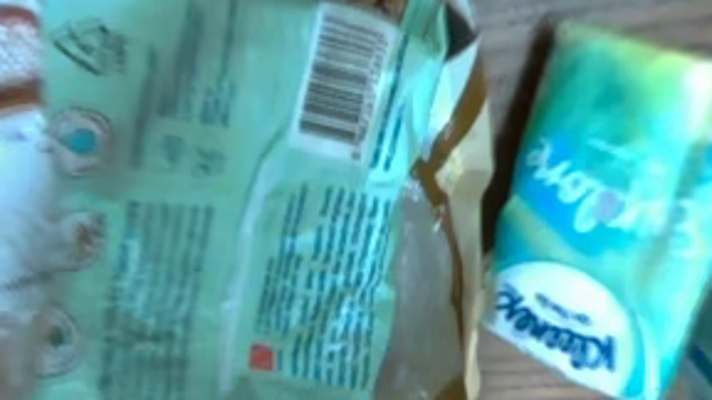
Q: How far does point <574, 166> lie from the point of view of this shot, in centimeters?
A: The camera is 16.7 centimeters from point <574, 166>.
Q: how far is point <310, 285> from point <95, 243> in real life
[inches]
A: Estimated: 1.6 inches.
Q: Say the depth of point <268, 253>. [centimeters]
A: The camera is 15.8 centimeters from point <268, 253>.
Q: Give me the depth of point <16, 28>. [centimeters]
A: Looks like 17.8 centimeters.
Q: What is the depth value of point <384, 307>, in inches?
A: Roughly 6.5 inches.
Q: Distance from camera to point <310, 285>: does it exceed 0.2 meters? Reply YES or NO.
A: NO
